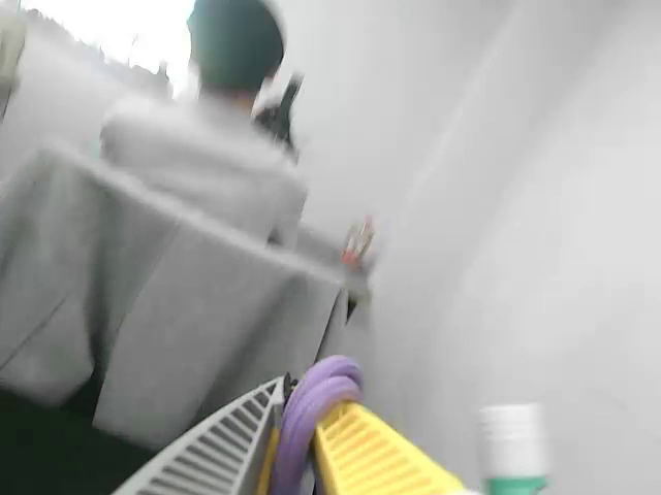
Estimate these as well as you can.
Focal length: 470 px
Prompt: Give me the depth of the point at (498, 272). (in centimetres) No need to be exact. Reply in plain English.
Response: The estimated depth of the point at (498, 272) from the camera is 150 cm.

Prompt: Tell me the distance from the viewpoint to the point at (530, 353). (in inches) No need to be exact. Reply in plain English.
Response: The z-distance from the camera to the point at (530, 353) is 48 in.

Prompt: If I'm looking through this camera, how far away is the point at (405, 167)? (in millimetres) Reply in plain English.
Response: Relative to the camera, the point at (405, 167) sits at a depth of 2064 mm.

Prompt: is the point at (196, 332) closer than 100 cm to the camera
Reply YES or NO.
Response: YES

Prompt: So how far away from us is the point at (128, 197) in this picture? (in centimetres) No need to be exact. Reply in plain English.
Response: Seen from the camera, the point at (128, 197) lies at a depth of 60 cm.

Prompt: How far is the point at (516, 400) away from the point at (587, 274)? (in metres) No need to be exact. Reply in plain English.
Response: A string stretched from the point at (516, 400) to the point at (587, 274) would measure 0.36 m.

